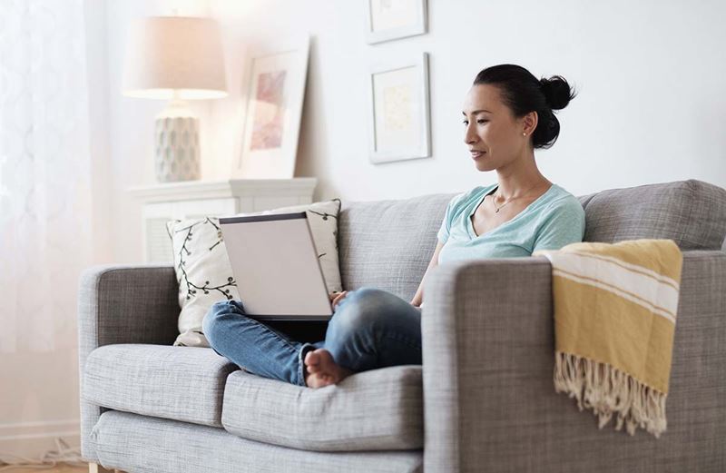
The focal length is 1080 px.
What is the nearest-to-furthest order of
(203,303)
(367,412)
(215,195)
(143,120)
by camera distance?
(367,412) → (203,303) → (215,195) → (143,120)

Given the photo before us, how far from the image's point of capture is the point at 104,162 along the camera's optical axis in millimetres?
4449

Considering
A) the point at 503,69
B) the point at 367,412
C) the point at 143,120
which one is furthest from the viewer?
the point at 143,120

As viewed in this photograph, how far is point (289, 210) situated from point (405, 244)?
436mm

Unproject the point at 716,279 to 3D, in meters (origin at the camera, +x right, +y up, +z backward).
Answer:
(0.74, -0.09, -2.26)

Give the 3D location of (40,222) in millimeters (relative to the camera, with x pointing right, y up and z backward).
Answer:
(-1217, 51, -4082)

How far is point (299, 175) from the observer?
4.05 m

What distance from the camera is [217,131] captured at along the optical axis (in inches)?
172

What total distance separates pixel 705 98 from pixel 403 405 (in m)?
1.24

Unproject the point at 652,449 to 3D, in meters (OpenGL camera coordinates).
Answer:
(0.58, -0.43, -2.17)

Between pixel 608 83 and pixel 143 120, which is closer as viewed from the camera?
pixel 608 83

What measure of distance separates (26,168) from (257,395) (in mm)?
2055

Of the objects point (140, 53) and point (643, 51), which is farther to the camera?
point (140, 53)

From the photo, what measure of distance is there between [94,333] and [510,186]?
1278 mm

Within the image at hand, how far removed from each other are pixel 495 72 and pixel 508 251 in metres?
0.45

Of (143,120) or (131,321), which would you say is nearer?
(131,321)

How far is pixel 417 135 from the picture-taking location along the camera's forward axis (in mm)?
3533

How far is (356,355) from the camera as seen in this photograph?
2.16m

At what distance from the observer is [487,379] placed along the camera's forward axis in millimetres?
1985

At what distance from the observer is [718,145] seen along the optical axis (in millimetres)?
2688

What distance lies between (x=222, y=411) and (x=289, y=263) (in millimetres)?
439

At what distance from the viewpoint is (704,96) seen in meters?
2.71

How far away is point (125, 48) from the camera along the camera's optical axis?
4.25 m
